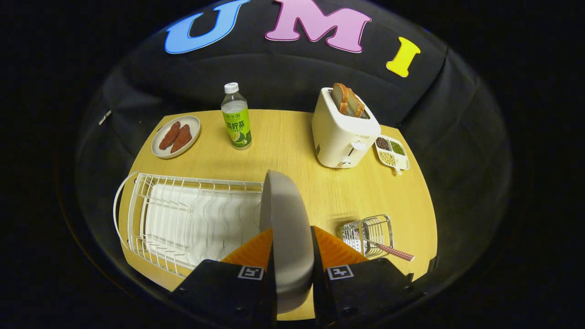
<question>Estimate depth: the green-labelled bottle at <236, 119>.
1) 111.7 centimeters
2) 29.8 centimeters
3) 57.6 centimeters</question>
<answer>2) 29.8 centimeters</answer>
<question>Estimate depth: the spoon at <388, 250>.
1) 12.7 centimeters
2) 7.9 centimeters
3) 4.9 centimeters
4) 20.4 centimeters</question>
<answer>4) 20.4 centimeters</answer>
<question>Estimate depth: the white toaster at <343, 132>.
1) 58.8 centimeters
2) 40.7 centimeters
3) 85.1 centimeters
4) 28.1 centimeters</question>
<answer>4) 28.1 centimeters</answer>
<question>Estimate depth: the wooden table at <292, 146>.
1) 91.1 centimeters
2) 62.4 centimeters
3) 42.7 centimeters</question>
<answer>3) 42.7 centimeters</answer>
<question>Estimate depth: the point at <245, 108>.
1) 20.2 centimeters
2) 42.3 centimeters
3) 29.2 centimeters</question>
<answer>3) 29.2 centimeters</answer>
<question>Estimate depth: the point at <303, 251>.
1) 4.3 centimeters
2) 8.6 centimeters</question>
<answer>2) 8.6 centimeters</answer>
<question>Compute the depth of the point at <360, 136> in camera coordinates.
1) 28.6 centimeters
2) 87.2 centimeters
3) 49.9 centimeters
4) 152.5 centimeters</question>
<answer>1) 28.6 centimeters</answer>
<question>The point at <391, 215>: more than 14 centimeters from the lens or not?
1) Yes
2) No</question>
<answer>1) Yes</answer>
